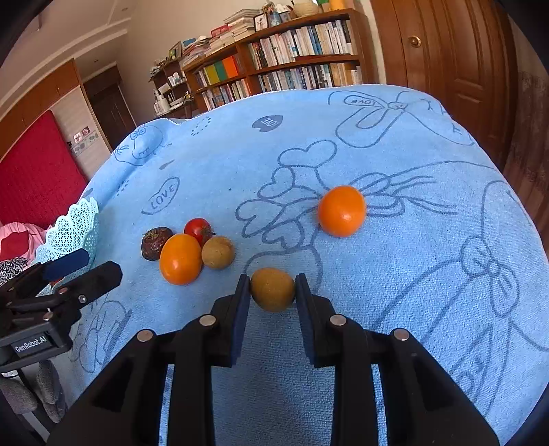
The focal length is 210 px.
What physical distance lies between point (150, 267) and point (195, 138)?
1.128 ft

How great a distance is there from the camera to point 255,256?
169 mm

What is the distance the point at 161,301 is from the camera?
161 mm

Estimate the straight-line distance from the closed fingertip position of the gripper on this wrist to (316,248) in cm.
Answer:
4.8

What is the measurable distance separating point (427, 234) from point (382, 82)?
123.0 cm

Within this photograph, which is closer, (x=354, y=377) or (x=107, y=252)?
(x=354, y=377)

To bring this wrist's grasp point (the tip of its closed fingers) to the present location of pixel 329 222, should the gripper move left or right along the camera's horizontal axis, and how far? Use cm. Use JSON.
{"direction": "right", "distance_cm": 4.1}

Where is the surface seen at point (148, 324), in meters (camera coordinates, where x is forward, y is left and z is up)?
(0.146, 0.107, -0.085)

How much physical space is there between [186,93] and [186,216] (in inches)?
100.30

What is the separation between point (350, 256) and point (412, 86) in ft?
4.09

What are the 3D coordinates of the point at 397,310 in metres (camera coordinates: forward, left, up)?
(0.108, -0.079, -0.053)

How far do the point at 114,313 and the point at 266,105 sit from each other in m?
0.47

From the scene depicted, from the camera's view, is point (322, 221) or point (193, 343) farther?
point (322, 221)

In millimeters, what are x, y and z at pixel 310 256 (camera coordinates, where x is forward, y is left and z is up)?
(156, -28, -23)

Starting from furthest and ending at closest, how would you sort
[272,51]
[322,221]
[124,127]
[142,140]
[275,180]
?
[124,127], [272,51], [142,140], [275,180], [322,221]

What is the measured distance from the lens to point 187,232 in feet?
0.61

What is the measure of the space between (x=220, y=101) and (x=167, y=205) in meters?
1.77

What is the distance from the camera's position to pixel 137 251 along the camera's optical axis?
0.718 ft

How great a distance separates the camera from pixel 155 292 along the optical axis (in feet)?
0.56

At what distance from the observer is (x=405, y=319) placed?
102 millimetres

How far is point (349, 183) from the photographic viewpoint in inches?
7.86

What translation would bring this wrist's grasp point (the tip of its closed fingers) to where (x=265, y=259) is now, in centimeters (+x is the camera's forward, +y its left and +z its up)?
(3.6, 0.6, 1.1)

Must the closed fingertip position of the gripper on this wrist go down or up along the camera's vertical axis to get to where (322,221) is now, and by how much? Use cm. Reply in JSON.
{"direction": "up", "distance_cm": 4.0}

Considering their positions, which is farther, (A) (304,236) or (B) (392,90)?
(B) (392,90)

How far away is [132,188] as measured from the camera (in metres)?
0.34

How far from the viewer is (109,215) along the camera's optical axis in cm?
30.9

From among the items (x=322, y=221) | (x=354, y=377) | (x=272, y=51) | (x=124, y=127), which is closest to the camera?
(x=354, y=377)
